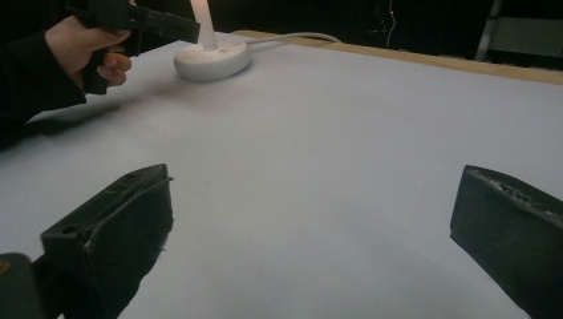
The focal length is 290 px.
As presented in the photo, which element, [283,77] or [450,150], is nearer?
[450,150]

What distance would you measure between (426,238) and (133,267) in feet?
0.56

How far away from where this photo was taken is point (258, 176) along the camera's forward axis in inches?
9.56

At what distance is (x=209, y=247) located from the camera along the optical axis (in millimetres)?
190

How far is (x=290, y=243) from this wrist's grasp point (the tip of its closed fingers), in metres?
0.09

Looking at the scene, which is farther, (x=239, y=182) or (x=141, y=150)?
(x=141, y=150)

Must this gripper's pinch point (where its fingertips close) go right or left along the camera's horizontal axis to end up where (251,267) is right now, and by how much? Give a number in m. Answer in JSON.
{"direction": "left", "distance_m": 0.027}

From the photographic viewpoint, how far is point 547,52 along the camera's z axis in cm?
129.5

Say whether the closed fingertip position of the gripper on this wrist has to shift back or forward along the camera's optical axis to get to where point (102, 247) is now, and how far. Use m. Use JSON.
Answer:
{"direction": "back", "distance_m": 0.049}

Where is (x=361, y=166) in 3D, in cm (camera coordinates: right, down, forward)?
(6.7, 0.6, 24.0)

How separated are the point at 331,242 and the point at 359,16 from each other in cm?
171.8

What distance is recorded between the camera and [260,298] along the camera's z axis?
0.523ft

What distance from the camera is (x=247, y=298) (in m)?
0.16

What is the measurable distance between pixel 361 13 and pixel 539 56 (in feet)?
2.86

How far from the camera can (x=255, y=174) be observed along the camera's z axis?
0.24 m

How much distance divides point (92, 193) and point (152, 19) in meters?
0.18

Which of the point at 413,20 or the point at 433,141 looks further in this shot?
the point at 413,20

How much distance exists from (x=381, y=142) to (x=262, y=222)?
13.6 cm

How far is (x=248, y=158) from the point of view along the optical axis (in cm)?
26.3

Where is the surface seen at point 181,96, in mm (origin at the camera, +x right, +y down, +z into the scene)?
(-134, -84, 388)

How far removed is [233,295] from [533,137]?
279mm

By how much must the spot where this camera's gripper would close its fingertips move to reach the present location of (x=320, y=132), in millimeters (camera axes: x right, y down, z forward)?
(30, -33, 174)

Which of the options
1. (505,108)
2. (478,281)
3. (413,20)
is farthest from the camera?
(413,20)

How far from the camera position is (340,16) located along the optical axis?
5.111 ft

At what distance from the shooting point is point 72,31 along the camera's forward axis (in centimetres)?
30.2

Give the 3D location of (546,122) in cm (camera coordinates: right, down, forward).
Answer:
(24.5, -3.3, 26.5)

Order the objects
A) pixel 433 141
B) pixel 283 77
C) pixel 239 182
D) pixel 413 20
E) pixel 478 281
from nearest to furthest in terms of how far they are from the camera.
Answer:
1. pixel 478 281
2. pixel 239 182
3. pixel 433 141
4. pixel 283 77
5. pixel 413 20
